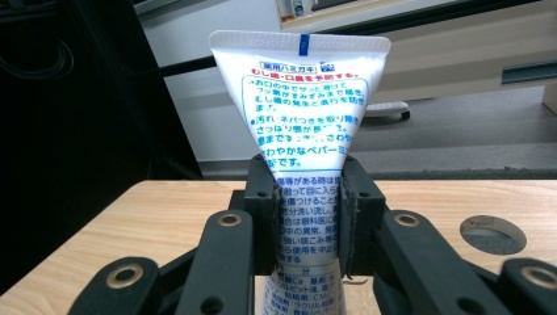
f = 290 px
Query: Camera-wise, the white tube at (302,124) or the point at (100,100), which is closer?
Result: white tube at (302,124)
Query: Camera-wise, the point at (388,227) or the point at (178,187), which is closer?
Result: point at (388,227)
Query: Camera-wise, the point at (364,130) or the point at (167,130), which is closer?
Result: point at (167,130)
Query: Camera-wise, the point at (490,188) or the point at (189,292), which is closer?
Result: point at (189,292)
